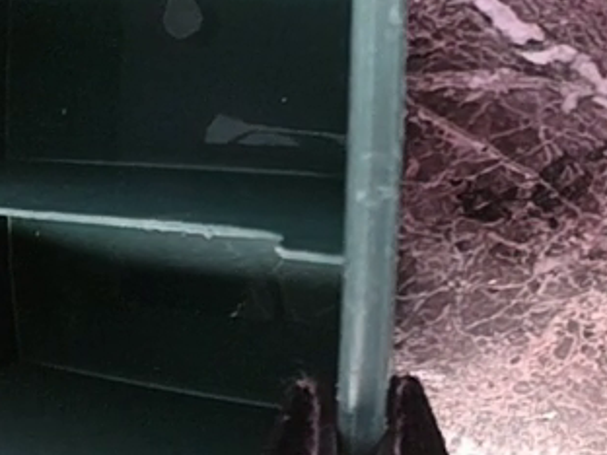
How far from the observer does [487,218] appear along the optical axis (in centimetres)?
14.7

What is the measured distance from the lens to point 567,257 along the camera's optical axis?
0.144m

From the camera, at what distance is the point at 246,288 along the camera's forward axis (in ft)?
0.541

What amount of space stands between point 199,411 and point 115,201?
0.068 meters

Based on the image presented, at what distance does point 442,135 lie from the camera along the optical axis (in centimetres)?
14.7

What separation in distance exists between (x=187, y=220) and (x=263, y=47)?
0.065 meters

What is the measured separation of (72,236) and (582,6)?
14.1cm

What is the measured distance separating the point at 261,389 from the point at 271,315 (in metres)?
0.021

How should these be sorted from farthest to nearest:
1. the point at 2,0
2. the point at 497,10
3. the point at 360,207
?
the point at 2,0 → the point at 497,10 → the point at 360,207

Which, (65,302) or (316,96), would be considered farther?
(65,302)

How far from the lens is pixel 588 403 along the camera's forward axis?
0.148 m

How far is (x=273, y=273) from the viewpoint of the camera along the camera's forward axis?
162mm

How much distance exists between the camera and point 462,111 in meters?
0.145

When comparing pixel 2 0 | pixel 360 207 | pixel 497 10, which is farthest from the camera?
pixel 2 0

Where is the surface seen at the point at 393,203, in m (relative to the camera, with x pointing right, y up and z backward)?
(0.009, 0.003, -0.069)

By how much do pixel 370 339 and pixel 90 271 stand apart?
4.86 inches

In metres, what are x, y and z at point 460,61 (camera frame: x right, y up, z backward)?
(0.035, 0.037, -0.143)

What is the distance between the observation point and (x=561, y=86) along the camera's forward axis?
0.452 feet

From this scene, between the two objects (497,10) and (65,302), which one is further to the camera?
(65,302)

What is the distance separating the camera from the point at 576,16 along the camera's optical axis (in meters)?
0.134

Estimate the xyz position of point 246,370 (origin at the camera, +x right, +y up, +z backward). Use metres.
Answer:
(-0.015, -0.037, -0.169)

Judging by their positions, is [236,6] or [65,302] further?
[65,302]
